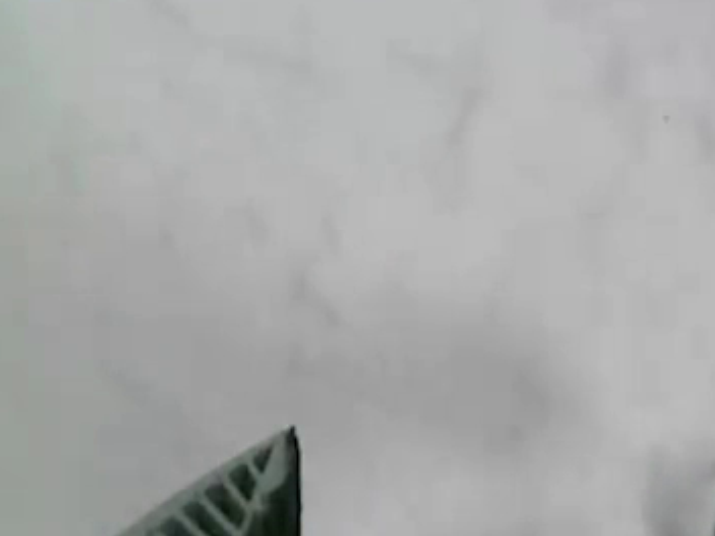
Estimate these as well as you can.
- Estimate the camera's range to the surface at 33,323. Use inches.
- 6.3 inches
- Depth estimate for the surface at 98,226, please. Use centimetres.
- 15.9 centimetres
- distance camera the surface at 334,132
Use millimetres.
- 157 millimetres
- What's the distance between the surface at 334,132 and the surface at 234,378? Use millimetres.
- 45 millimetres
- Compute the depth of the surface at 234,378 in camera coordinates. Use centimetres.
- 15.7 centimetres
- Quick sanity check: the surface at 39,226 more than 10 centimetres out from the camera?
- yes
